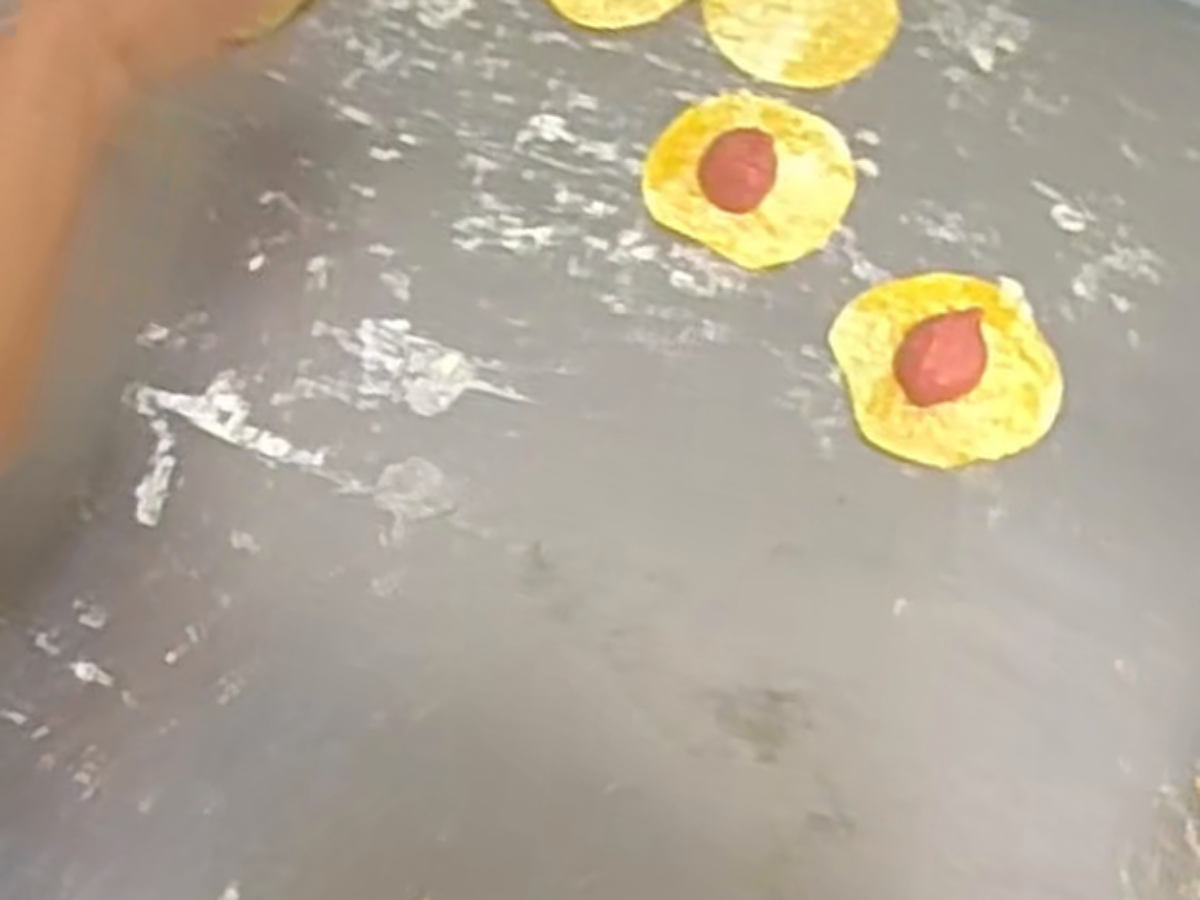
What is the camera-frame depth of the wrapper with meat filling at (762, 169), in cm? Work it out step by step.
Edge pixels: (659, 133), (841, 225)
Actual span parallel to the image plane ~ 8.5 cm
Span in pixels = sqrt((841 - 659)**2 + (225 - 133)**2) = 204 px
Focal length ~ 1440 px
Distance = focal length * actual span / span in pixels = 1440 * 8.5 / 204 = 60.0 cm
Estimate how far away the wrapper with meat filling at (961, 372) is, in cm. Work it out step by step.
Edge pixels: (836, 370), (1063, 370)
Actual span parallel to the image plane ~ 8.8 cm
Span in pixels = 1063 - 836 = 227 px
Distance = focal length * actual span / span in pixels = 1440 * 8.8 / 227 = 55.8 cm
